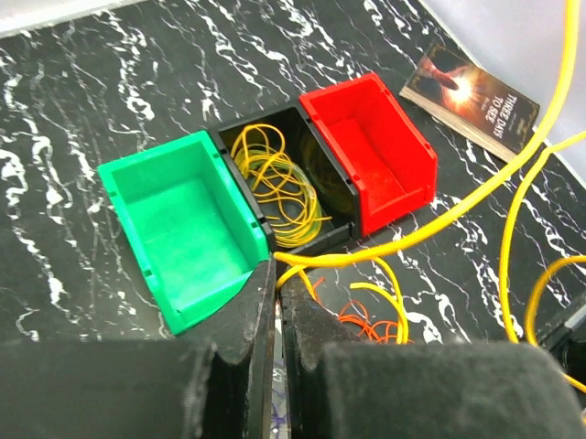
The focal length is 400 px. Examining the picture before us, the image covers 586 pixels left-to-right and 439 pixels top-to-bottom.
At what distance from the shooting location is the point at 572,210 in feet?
1.98

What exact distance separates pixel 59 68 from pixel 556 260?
0.73m

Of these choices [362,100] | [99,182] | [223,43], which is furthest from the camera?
[223,43]

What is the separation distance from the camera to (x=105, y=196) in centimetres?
46.3

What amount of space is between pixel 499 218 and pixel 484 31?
35.4 centimetres

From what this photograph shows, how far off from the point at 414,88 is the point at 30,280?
1.874 ft

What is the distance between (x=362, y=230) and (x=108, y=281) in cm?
29.3

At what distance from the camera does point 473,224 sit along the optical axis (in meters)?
0.56

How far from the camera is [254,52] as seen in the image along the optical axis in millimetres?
595

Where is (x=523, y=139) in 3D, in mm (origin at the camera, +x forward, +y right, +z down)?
(624, 359, -125)

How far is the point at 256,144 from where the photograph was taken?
49.8 centimetres

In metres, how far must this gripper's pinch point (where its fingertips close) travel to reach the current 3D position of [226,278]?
0.32

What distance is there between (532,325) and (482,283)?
0.274 ft

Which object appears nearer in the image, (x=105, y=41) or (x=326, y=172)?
(x=326, y=172)

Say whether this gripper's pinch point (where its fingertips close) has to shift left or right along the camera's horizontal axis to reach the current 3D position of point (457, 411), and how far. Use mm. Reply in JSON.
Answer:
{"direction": "right", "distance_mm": 19}

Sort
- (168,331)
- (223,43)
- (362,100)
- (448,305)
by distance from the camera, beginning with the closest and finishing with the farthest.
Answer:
(168,331) < (448,305) < (362,100) < (223,43)

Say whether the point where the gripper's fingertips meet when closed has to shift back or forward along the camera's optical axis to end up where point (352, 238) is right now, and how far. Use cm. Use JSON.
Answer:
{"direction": "forward", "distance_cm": 32.3}

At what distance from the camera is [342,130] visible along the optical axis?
0.57 meters

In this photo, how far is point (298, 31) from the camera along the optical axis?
0.63 metres

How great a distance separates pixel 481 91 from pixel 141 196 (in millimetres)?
550

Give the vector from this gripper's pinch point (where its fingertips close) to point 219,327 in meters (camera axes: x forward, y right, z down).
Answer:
(-0.064, -0.010, 0.004)

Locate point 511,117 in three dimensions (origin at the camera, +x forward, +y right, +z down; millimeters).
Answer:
(639, 349, -163)

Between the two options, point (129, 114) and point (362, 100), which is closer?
point (129, 114)

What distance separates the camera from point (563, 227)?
58.9 centimetres

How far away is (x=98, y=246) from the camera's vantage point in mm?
439

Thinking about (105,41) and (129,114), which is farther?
(105,41)

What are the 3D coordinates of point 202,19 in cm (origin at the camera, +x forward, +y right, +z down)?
(60.0, -13.8, -30.5)
